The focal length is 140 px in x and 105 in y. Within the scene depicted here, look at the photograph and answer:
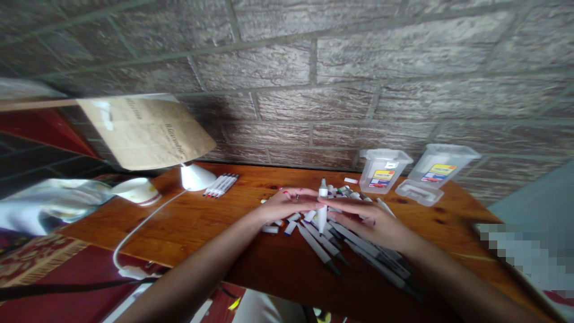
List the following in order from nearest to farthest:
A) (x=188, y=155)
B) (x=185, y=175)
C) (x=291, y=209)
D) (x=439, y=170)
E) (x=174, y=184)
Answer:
(x=291, y=209)
(x=188, y=155)
(x=439, y=170)
(x=185, y=175)
(x=174, y=184)

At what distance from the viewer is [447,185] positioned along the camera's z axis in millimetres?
402

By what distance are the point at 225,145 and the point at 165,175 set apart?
277mm

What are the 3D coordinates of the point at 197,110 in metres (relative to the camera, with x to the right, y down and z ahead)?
(-0.299, -0.227, 0.463)

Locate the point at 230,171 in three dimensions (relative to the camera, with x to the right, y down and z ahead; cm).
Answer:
(-21.8, 4.2, 52.8)

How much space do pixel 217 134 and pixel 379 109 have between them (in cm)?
50.7

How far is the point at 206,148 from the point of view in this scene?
35.6cm

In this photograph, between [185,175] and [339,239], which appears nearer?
[339,239]

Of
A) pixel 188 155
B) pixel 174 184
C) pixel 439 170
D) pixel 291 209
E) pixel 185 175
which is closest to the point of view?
pixel 291 209

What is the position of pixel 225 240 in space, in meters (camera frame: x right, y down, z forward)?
(-0.105, 0.167, 0.232)

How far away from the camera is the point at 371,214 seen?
0.707 feet

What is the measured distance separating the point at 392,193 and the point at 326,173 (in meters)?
0.195

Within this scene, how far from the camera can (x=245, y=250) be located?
252mm

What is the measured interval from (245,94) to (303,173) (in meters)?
0.361

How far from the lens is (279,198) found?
0.272 m

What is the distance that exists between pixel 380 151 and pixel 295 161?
26.9cm

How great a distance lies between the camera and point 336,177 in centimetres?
46.8

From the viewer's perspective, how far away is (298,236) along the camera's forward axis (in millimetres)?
291

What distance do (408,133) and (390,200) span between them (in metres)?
0.234

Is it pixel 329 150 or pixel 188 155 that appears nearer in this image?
pixel 188 155

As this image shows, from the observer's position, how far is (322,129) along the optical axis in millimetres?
417

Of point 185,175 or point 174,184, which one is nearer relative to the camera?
point 185,175

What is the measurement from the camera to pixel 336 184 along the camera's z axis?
1.446 ft
